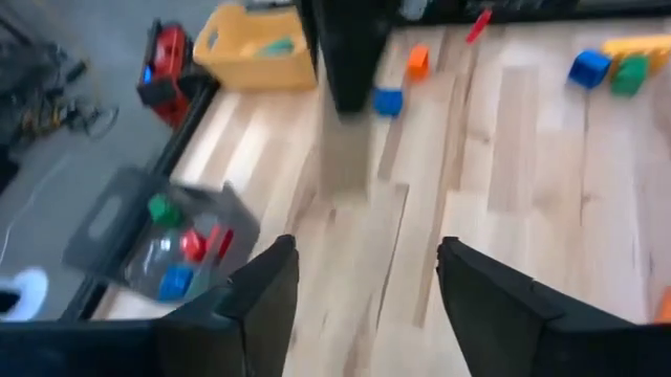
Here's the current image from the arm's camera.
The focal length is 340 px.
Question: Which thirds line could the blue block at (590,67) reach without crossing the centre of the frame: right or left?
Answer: right

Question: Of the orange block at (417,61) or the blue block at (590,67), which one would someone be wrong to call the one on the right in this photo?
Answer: the orange block

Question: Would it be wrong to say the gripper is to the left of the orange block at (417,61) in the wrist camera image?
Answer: no

